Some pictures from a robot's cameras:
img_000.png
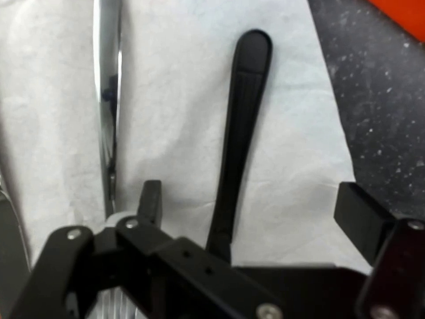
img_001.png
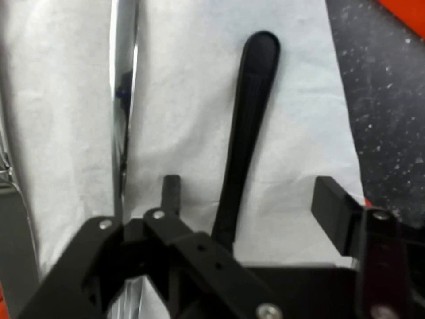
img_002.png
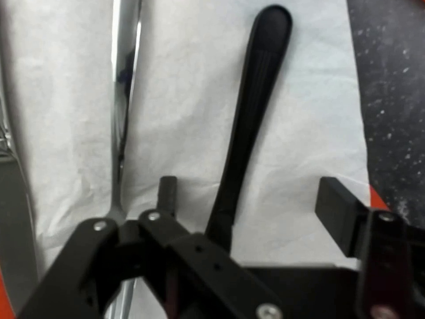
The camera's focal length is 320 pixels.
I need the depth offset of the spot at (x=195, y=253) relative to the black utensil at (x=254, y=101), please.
approximately -59 mm
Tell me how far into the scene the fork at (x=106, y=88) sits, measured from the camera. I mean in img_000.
approximately 144 mm
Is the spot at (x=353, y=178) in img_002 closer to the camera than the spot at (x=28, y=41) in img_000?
no
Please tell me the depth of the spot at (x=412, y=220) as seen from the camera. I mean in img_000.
approximately 125 mm
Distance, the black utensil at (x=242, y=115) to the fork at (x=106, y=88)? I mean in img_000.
approximately 64 mm
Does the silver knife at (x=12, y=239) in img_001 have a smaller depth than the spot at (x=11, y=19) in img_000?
no
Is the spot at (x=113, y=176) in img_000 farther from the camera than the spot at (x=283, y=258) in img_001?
no
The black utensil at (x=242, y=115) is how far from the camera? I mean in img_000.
approximately 154 mm
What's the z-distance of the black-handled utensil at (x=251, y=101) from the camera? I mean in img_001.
approximately 154 mm
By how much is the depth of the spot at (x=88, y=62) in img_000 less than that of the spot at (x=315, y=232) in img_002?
34 mm
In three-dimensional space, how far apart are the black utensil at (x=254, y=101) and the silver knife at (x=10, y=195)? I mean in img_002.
approximately 124 mm
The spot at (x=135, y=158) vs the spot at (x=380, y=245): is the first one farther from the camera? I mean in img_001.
yes
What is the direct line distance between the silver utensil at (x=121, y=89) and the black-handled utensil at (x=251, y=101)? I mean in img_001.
approximately 60 mm
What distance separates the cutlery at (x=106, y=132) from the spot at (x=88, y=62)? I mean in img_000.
approximately 32 mm
